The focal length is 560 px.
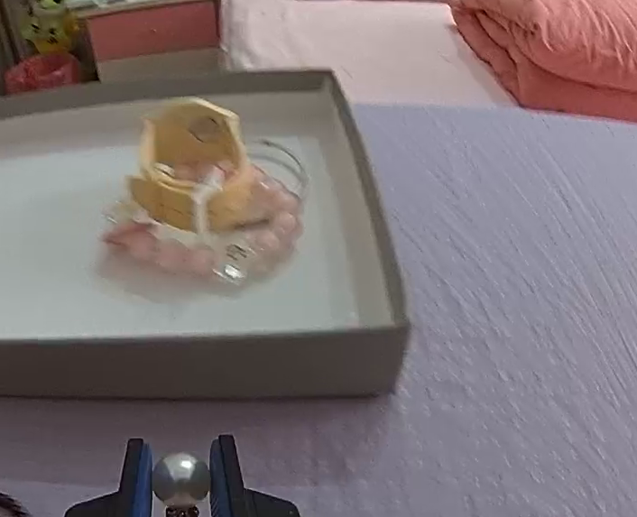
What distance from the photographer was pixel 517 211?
27.8 centimetres

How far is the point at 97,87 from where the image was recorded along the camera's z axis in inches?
12.35

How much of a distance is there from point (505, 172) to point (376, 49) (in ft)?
3.473

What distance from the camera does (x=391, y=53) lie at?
1.246 metres

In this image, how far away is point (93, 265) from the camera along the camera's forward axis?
233 mm

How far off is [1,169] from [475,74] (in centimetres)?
111.9

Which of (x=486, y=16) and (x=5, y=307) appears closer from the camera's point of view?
(x=5, y=307)

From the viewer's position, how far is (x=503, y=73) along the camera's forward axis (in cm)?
117.5

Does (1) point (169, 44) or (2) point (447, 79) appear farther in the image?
(1) point (169, 44)

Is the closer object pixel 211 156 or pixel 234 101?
pixel 211 156

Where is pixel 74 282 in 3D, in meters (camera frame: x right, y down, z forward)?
(-0.104, 0.010, 0.223)

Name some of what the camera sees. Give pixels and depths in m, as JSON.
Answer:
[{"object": "grey pearl", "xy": [180, 478], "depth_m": 0.108}]

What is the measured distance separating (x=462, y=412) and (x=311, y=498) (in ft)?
0.202

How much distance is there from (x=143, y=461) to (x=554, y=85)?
1.154 metres

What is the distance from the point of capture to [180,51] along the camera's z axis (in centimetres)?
177.3

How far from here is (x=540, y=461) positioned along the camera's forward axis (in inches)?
6.74

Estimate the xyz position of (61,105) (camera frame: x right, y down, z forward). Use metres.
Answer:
(-0.156, -0.100, 0.314)

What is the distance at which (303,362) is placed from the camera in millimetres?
170
